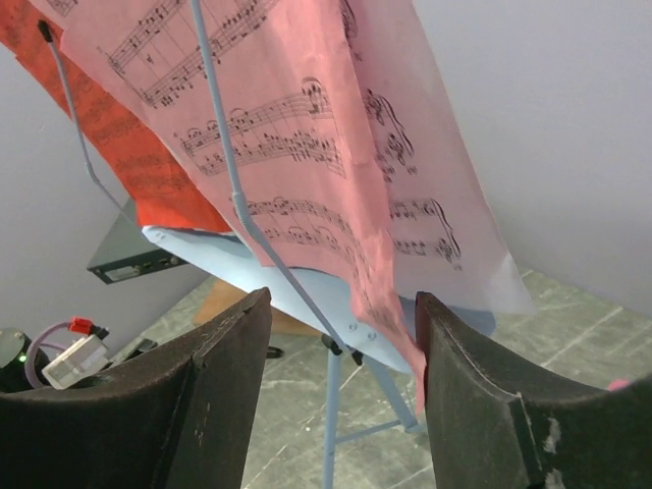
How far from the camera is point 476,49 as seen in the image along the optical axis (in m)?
0.571

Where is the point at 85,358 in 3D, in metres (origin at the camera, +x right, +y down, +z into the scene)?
(-0.236, 0.112, 0.450)

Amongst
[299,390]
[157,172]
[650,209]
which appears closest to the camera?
[157,172]

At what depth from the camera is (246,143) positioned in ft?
0.668

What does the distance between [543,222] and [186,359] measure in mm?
688

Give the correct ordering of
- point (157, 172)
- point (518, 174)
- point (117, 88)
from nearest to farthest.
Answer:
point (117, 88), point (157, 172), point (518, 174)

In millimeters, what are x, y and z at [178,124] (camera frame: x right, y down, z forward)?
(-77, -63, 237)

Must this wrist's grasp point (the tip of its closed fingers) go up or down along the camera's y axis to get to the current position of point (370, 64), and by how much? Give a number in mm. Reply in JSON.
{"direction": "up", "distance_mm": 70}

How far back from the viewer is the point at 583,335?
24.82 inches

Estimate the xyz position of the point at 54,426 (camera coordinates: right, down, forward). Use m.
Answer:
(-0.029, 0.019, 0.049)

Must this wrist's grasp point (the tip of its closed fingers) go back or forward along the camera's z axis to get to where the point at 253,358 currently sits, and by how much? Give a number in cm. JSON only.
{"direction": "back", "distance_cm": 2.8}

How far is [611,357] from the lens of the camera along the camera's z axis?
59.4 cm

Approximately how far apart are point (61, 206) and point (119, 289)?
8.61 inches

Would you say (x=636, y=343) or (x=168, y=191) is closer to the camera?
(x=168, y=191)

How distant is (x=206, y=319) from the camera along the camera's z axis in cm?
96.9

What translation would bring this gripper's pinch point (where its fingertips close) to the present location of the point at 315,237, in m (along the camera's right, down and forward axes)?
(-0.010, -0.021, 0.076)

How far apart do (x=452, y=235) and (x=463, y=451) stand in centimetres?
9.3

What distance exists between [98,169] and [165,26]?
788 mm

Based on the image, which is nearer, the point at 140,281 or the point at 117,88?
the point at 117,88

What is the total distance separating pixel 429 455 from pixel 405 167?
0.569 m

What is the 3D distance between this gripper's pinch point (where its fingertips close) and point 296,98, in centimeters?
7.3

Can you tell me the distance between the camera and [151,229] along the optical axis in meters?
0.449

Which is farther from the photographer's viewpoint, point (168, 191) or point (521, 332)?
point (521, 332)

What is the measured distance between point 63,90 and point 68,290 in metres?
0.705

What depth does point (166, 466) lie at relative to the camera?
70 millimetres

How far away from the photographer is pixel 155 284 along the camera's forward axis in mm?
1041

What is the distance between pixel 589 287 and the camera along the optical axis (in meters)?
0.673
